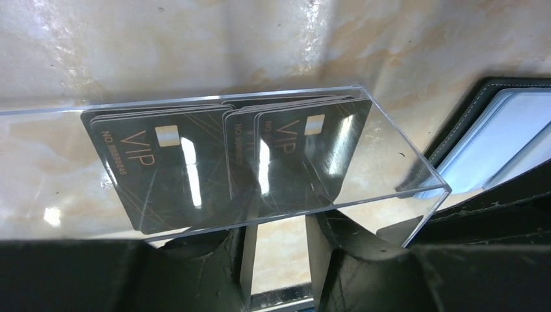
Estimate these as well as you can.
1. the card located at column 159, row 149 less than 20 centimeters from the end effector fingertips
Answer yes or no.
Yes.
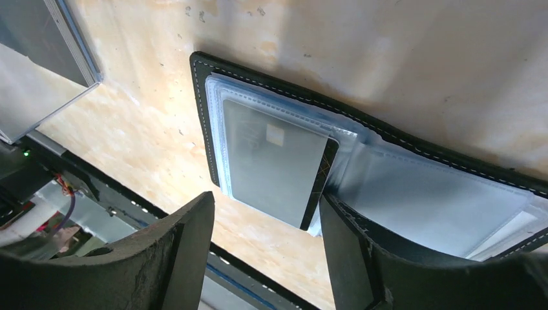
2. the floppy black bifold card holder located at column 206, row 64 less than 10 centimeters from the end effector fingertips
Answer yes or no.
Yes.
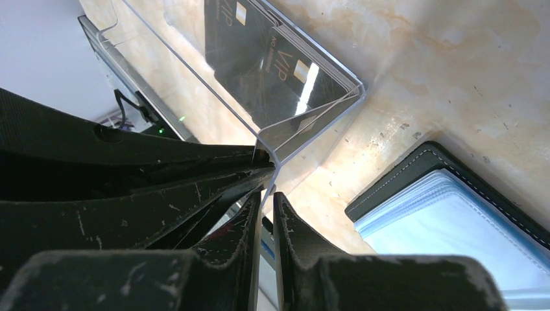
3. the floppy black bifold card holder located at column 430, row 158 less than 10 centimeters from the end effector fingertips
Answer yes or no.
Yes.
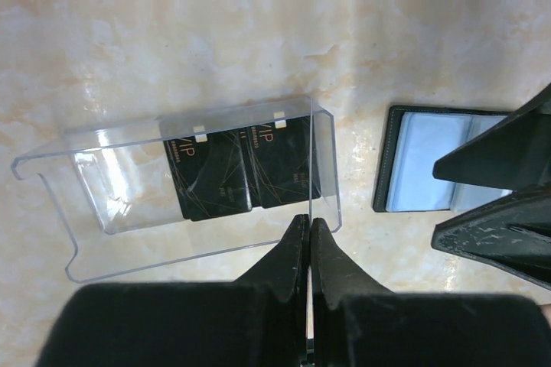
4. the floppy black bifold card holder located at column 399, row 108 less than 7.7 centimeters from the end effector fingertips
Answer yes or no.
No.
